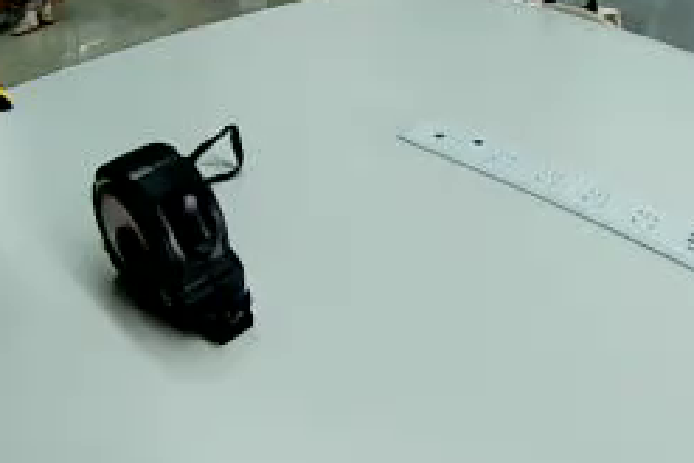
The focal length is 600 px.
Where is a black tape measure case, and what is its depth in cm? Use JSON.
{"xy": [158, 217], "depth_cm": 28.2}
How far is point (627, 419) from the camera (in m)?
0.25
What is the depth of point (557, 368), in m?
0.28
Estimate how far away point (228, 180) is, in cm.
44.7
